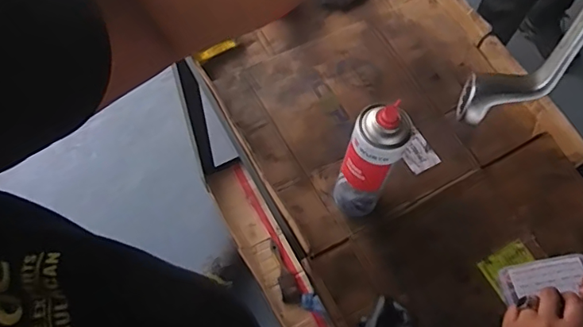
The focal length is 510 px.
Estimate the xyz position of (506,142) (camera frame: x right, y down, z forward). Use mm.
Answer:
(340, -33, 803)

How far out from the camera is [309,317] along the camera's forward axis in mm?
1429

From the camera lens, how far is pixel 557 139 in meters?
0.795

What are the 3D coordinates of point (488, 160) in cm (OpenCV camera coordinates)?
(30.7, -0.4, 79.0)

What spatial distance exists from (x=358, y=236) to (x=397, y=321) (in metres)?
0.164

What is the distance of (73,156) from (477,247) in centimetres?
143.1

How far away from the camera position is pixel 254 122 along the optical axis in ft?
2.643

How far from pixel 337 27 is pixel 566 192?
1.501 ft

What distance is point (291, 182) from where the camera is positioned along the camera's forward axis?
29.96 inches

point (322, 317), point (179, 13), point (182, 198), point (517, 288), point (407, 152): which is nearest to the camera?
point (179, 13)

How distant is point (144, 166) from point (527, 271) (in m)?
1.333

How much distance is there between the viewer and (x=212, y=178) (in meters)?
1.562

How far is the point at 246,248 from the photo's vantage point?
1501 millimetres

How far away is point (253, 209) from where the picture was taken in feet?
5.088

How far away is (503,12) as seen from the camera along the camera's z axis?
1595mm

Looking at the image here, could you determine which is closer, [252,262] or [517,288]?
[517,288]

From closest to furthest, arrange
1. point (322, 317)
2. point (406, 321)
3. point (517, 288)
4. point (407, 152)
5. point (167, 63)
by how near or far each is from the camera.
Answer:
1. point (167, 63)
2. point (406, 321)
3. point (517, 288)
4. point (407, 152)
5. point (322, 317)

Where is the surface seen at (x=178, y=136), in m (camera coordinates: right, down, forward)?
(-0.393, -0.095, 1.760)

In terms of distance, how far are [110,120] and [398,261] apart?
1.370 metres

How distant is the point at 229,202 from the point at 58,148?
64.8 centimetres

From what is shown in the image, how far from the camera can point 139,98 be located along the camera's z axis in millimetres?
1823

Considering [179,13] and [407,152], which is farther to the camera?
[407,152]

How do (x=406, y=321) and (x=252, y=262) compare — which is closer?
(x=406, y=321)
